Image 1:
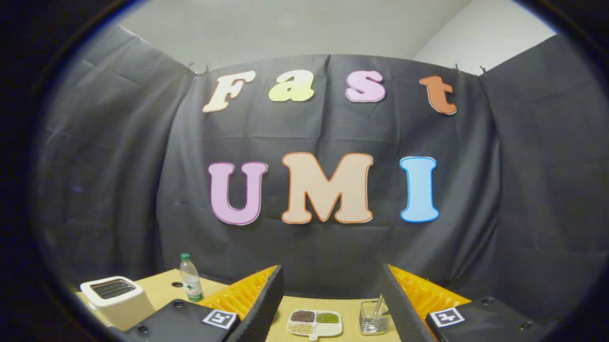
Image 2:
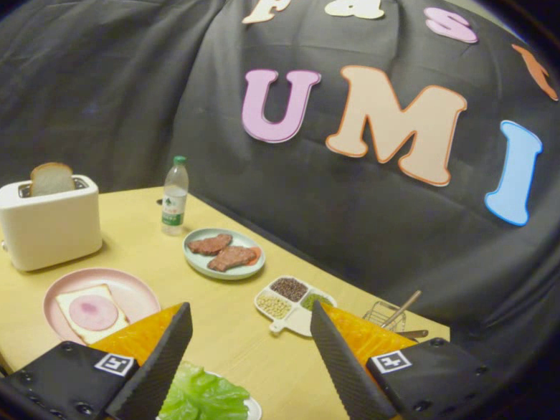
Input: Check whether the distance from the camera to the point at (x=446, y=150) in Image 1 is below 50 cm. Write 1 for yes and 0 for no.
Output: 0
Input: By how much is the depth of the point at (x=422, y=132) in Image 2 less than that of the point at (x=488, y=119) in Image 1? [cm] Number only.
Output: 16.4
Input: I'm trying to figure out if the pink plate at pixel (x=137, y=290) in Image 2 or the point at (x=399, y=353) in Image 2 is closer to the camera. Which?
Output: point at (x=399, y=353) in Image 2
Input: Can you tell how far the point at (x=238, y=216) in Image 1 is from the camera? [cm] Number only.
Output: 79.6
